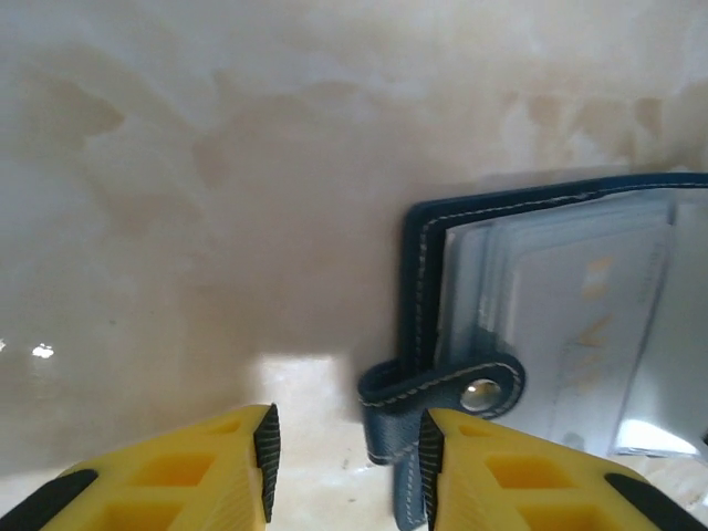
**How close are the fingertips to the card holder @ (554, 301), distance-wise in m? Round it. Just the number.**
0.06

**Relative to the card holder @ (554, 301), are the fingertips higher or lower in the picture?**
lower

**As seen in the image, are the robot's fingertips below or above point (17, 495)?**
above

